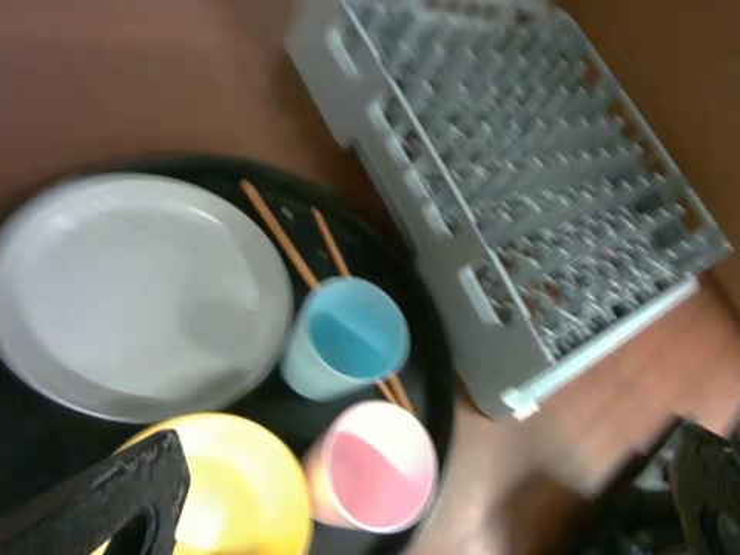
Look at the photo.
### What side-to-side motion aligns the claw with the plate at pixel 134,285?
[1] right: 0.216 m
[2] left: 0.216 m
2

### hmm, the pink cup at pixel 372,463... left of my hand or right?
[1] right
[2] left
2

### Vertically, in the gripper's view, how far is the pink cup at pixel 372,463 from the jaws' center line?
[1] down: 0.197 m
[2] up: 0.197 m
1

### Lateral shift needed to align the end effector with the round black tray at pixel 19,441?
[1] right: 0.240 m
[2] left: 0.240 m
2

### How deep is the round black tray at pixel 19,441 relative to the fingertips, in the gripper's pointing direction?
[1] 0.039 m
[2] 0.061 m
[3] 0.094 m
[4] 0.145 m
4

### What is the remaining forward travel for the fingers to reach the plate at pixel 134,285?
[1] 0.076 m
[2] 0.138 m
[3] 0.251 m
3

